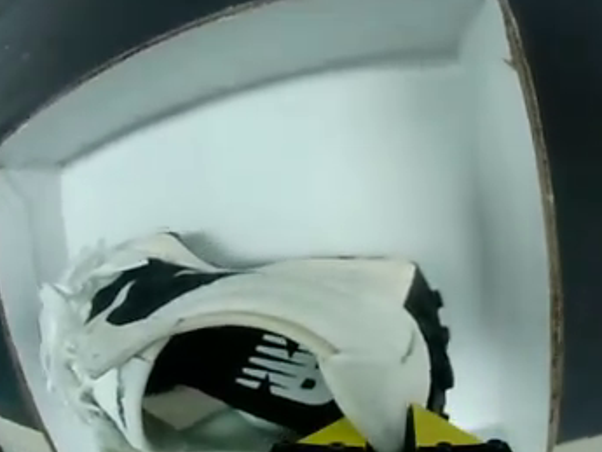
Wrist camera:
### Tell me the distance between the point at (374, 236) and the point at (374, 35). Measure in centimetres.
Around 13.2cm, point to point.

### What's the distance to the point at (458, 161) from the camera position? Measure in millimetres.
Somewhere near 229mm.

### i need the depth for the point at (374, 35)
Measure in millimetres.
About 201mm.

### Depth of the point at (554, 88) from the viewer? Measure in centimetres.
The depth is 21.3cm.

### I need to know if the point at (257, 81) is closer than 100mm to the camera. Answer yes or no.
no

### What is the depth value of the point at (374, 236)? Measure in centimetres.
24.5cm or so.

